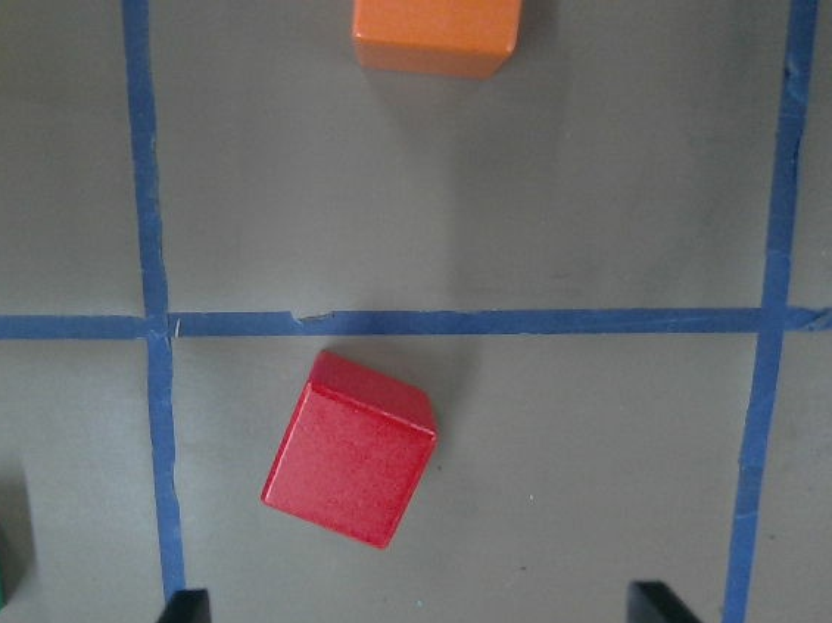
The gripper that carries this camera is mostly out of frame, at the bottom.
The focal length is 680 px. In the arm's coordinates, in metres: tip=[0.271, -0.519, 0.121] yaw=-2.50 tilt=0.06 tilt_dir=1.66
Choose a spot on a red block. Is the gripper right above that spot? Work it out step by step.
Red block: at (358, 441)
Where the gripper would land: (405, 482)
Gap right in the image ≈ -0.016 m
Gap up in the image ≈ 0.016 m
Image right, in the arm's axes = (cos(yaw), sin(yaw)) = (cos(-2.50), sin(-2.50)) = (-0.801, -0.598)
Image up, in the arm's axes = (-sin(yaw), cos(yaw)) = (0.598, -0.801)
Move = gap right × image right + gap up × image up = -0.016 × (-0.801, -0.598) + 0.016 × (0.598, -0.801) = (0.022, -0.003) m
New position = tip + move = (0.271, -0.519) + (0.022, -0.003) = (0.293, -0.522) m
Length of the move = √(0.022² + (-0.003)²) = 0.022 m
Lined up (within 0.02 m)? 0.022 ≥ 0.02, so no
